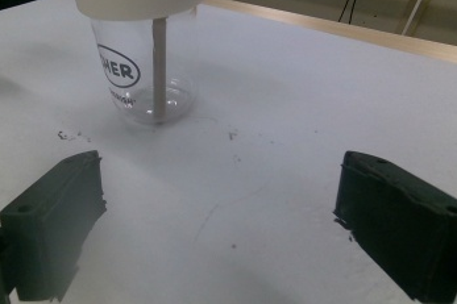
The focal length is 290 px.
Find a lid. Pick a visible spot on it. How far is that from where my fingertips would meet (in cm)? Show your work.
Where the fingertips would meet: pixel (215, 162), depth ≈ 11.2 cm
Lid: pixel (106, 4), depth ≈ 15.5 cm
Ahead = object depth - fingertip depth = 15.5 - 11.2 = 4.3 cm
Right of the fingertips ≈ -5.6 cm
Down from the fingertips ≈ -8.3 cm
Straight-line distance = √(ahead² + right² + down²) = √(4.3² + (-5.6)² + (-8.3)²) = 10.9 cm
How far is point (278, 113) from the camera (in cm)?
23.1
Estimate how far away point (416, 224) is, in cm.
6.7
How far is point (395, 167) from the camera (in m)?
0.081
